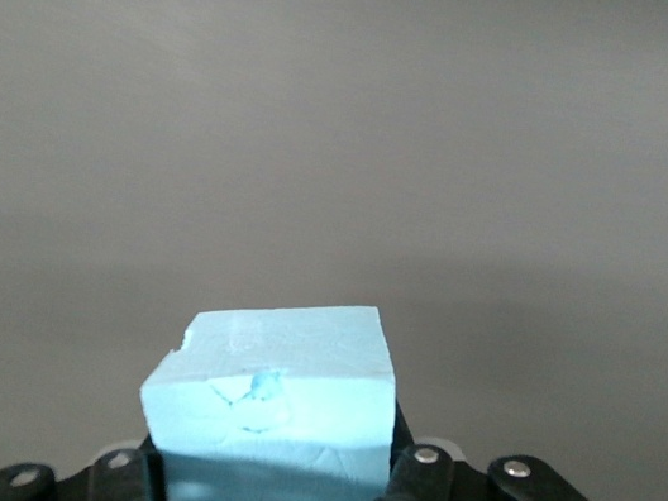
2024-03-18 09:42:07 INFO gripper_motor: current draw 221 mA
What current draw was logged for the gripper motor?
221 mA
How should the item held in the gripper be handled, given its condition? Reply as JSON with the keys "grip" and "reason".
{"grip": "gentle", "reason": "its surface is already dented and chipped"}
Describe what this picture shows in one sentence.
A light blue block with a dented, chipped surface sits between the black parts of a gripper, in front of a plain grey background.
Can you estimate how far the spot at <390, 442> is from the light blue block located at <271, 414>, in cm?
It comes to 3.0 centimeters.
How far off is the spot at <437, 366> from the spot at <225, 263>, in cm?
20.4 centimeters
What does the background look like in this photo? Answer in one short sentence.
It is a plain, smooth grey surface with soft shadows.
